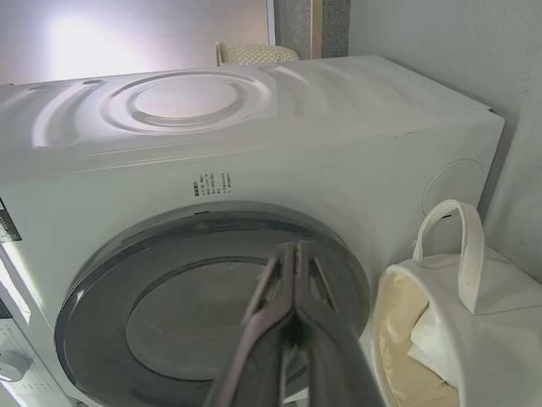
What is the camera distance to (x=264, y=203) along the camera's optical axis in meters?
0.506

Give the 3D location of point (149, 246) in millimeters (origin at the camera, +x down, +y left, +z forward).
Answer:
(54, 149, 471)

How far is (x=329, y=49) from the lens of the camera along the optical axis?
106.8 cm

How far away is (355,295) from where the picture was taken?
589mm

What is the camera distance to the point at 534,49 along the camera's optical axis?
49.9 cm

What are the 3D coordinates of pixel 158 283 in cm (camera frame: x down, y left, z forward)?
(11.3, 15.8, 53.7)

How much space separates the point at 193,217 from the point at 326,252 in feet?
0.611

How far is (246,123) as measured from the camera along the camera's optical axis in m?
0.541

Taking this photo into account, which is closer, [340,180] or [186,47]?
[340,180]

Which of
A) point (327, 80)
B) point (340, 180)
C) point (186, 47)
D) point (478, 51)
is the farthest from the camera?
point (186, 47)

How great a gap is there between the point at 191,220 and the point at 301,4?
0.912 metres

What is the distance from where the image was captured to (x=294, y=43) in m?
1.218

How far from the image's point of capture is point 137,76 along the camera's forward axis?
73.7cm

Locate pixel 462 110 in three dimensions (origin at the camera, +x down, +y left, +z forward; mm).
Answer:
(-147, -306, 573)

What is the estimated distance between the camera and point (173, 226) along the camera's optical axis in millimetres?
470

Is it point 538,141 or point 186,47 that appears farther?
point 186,47

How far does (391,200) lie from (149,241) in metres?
0.349

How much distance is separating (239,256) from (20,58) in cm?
108.1

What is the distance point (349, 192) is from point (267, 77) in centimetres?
33.5

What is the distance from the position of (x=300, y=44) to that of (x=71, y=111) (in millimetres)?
791

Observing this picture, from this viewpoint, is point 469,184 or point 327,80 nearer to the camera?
point 469,184

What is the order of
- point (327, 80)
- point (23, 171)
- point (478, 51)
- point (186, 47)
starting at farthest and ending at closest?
point (186, 47) > point (327, 80) > point (478, 51) > point (23, 171)

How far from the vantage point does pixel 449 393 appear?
2.133ft
